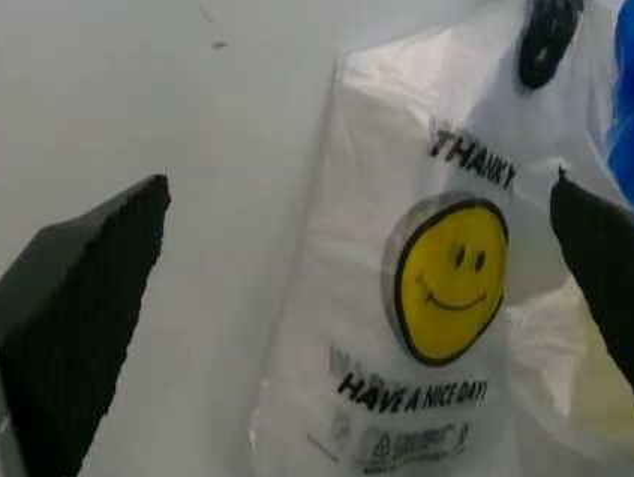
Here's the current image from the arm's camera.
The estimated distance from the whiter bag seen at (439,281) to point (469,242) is 3.8 cm.
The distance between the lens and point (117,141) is 38.6 cm.
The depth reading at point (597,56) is 44.0 cm.
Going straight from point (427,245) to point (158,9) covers 25.0 cm.
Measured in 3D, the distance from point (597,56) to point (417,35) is 18.1 cm.
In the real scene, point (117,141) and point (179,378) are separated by 17.4 cm, point to point.
